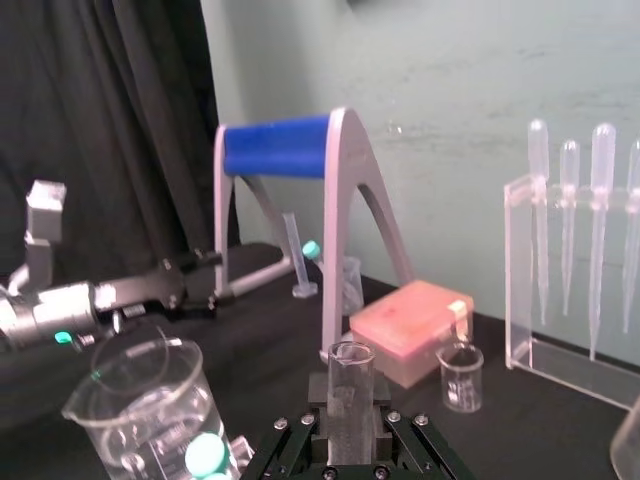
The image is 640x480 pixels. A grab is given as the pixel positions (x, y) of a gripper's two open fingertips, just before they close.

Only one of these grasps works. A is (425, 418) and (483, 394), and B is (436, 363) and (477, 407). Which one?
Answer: B

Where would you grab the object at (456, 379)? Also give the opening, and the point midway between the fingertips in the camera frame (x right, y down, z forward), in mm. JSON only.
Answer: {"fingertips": [[437, 394], [483, 368]], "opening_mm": 58, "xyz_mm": [129, 127, 370]}

